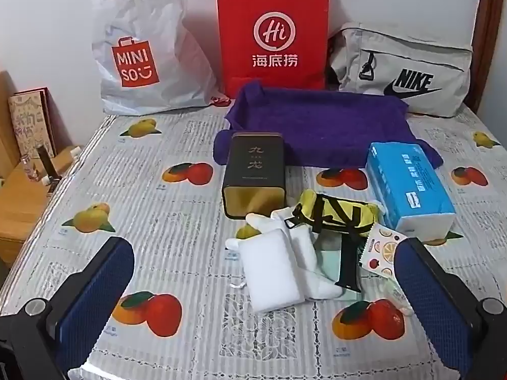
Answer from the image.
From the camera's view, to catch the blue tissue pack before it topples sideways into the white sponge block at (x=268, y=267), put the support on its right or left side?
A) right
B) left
B
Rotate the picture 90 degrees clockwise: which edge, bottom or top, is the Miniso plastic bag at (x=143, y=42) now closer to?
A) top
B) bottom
A
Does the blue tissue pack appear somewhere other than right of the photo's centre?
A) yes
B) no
B
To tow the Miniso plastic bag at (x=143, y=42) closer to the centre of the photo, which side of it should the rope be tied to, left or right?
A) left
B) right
B
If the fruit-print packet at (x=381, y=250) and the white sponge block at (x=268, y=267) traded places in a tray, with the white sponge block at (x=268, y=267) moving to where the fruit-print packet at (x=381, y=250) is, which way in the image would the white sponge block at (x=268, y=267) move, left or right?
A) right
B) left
A
